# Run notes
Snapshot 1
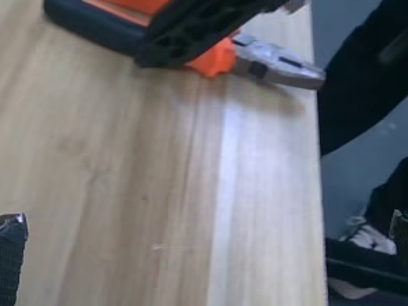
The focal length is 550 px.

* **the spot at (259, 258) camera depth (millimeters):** 240
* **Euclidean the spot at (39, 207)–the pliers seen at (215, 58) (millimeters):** 122
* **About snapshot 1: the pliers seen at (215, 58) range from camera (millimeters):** 283
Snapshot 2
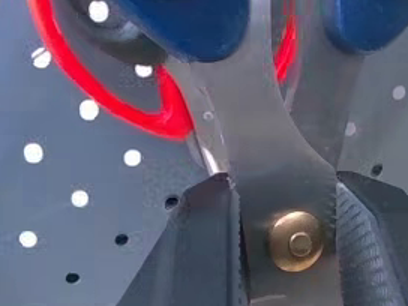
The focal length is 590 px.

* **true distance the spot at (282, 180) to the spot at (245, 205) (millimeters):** 7
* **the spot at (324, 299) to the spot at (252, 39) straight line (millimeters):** 48
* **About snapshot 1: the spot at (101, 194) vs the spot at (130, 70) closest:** spot at (101, 194)
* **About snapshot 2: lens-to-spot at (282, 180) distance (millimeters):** 94
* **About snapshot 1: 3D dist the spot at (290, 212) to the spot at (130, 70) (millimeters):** 107
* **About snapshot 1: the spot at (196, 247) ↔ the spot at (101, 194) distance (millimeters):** 46
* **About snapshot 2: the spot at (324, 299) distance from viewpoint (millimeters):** 103
